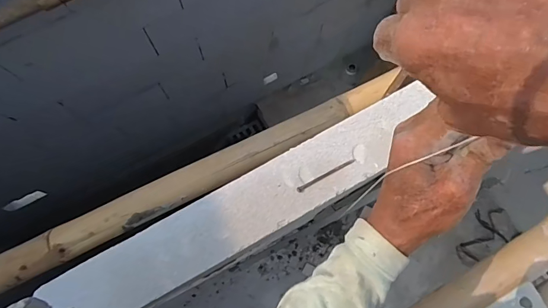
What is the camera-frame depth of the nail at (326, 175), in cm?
43.7
